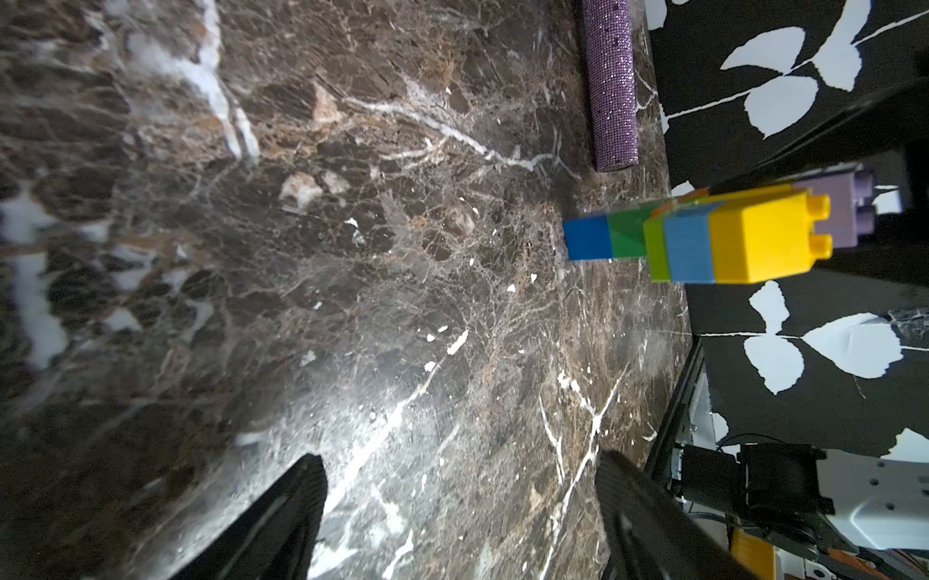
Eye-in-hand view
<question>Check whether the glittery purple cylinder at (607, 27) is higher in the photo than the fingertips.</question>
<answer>Yes.</answer>
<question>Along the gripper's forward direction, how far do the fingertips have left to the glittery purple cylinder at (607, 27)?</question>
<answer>30.1cm more.</answer>
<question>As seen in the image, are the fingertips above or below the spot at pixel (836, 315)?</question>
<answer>In the image, the fingertips are below the spot at pixel (836, 315).</answer>
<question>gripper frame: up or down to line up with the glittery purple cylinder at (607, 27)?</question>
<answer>It's up.</answer>
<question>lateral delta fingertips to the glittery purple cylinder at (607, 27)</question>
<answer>13.9cm to the right, roughly.</answer>
